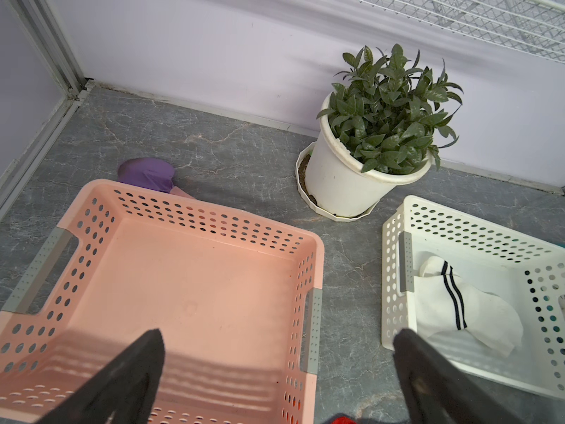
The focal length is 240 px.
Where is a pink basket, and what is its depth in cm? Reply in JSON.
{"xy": [204, 210], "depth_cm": 30.8}
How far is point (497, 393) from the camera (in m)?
0.348
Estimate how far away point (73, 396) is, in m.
0.063
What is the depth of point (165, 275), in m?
0.328
